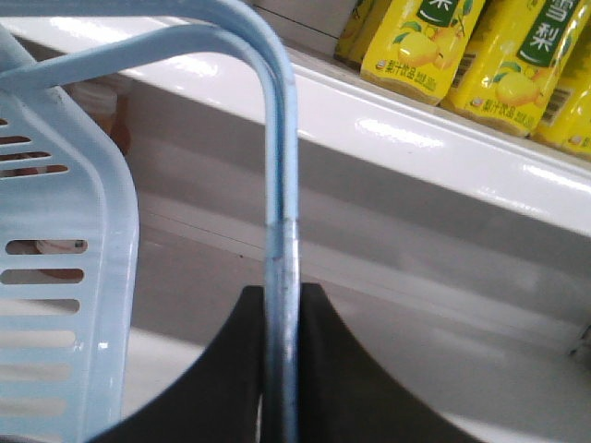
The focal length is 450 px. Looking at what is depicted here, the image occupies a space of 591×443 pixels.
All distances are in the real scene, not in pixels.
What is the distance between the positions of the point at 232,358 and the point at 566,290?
704 millimetres

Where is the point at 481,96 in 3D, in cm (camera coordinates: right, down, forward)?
(13.2, -7.1, 31.0)

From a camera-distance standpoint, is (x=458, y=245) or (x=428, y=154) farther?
(x=458, y=245)

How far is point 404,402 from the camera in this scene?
7.0 centimetres

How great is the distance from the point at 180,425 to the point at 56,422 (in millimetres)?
187

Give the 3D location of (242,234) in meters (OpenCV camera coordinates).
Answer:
(-0.056, 0.044, 0.592)

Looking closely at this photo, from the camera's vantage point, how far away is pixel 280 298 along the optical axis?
99mm

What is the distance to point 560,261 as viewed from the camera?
627mm

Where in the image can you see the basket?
(64, 277)

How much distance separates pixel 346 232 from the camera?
59.9 centimetres

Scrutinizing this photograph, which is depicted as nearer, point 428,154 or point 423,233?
point 428,154

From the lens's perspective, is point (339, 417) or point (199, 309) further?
point (199, 309)

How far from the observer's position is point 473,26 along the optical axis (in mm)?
300

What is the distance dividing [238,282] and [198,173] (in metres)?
0.145

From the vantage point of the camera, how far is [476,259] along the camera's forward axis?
0.625 metres

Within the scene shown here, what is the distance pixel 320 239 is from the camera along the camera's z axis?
60.5 centimetres

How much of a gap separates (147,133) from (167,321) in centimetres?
21.9

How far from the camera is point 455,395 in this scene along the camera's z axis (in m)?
0.523

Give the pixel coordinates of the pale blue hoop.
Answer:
(279, 231)
